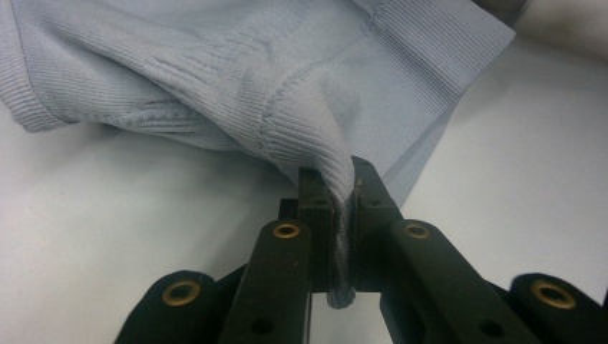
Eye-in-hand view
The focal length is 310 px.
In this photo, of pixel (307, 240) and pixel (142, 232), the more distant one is pixel (142, 232).
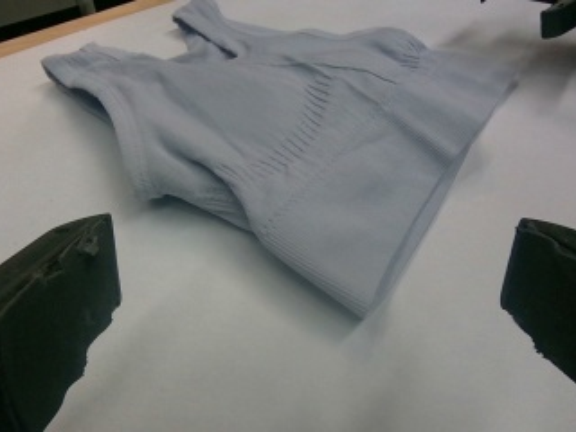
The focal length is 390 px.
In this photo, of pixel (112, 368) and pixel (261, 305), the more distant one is pixel (261, 305).
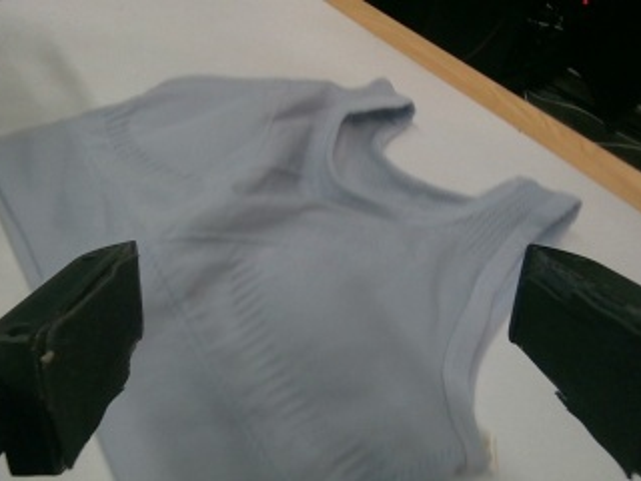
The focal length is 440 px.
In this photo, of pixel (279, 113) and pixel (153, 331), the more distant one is pixel (279, 113).
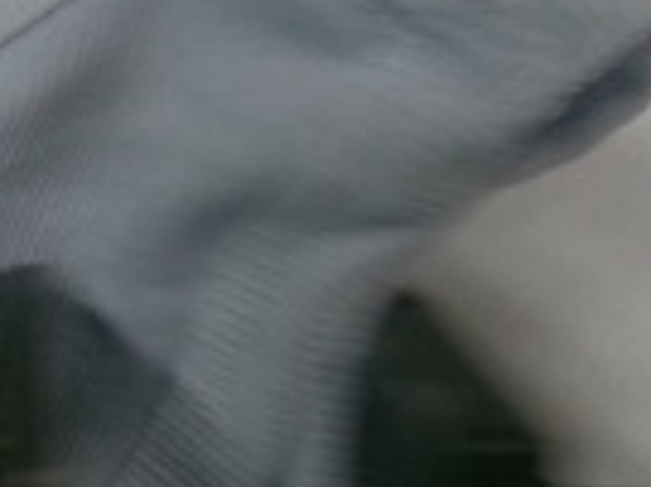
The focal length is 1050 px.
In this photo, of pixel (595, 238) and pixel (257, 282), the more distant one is pixel (595, 238).
